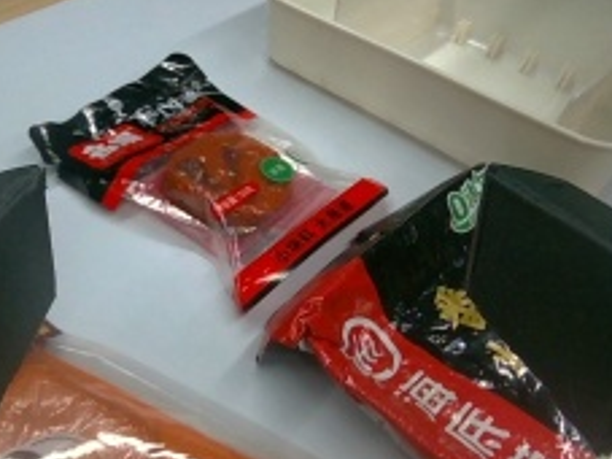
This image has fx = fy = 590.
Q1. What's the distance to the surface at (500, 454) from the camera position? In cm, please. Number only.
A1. 20.0

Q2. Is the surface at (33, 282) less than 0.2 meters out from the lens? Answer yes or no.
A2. yes

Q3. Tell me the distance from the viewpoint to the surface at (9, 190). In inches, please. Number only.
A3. 3.4

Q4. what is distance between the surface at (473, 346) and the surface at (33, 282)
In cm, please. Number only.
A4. 18.4

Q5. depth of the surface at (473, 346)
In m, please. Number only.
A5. 0.235

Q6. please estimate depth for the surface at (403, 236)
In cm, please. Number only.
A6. 25.6

